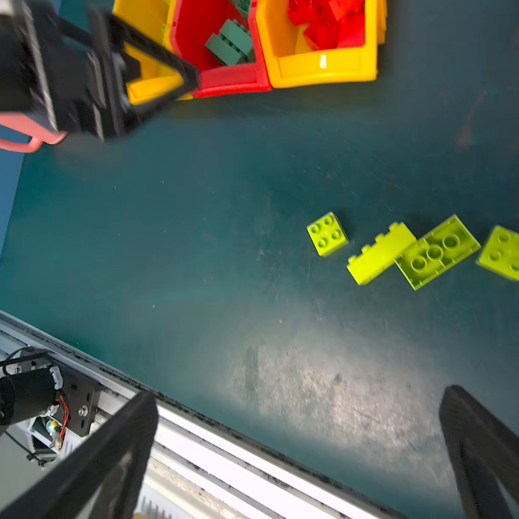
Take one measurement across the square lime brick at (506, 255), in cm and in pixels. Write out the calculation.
Real span ≈ 3.5 cm
Edge pixels: (498, 273), (517, 233)
Span in the image = sqrt((517 - 498)^2 + (273 - 233)^2) = 44 px
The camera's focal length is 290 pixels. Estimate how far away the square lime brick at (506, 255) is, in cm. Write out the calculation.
Depth = focal length * real span / span in the image = 290 * 3.5 / 44 = 23.1 cm
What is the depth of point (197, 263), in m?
0.39
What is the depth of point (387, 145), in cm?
31.0
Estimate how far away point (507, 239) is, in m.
0.24
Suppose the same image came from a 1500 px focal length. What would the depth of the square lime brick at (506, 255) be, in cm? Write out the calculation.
Depth = focal length * real span / span in the image = 1500 * 3.5 / 44 = 119.3 cm
